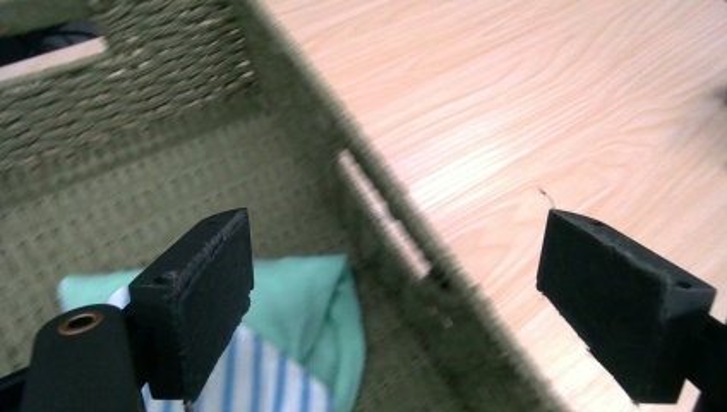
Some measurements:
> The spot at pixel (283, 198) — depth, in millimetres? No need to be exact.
275 mm
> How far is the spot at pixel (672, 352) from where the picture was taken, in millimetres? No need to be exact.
64 mm
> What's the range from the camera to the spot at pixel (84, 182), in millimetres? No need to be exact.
269 mm
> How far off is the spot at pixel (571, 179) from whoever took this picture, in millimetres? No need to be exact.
308 mm
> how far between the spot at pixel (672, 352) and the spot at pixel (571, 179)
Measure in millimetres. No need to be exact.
276 mm
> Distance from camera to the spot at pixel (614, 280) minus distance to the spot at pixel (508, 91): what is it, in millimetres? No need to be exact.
-277 mm
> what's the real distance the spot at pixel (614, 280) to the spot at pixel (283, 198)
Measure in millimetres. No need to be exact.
230 mm
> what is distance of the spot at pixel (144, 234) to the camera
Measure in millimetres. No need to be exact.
254 mm
